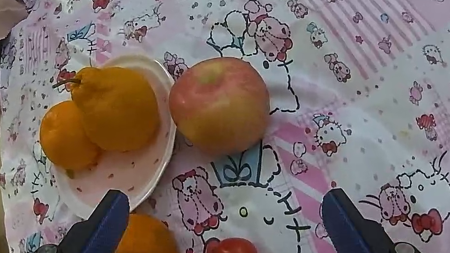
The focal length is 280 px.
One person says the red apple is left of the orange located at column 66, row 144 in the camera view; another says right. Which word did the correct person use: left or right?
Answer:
right
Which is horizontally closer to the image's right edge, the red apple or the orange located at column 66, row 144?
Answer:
the red apple
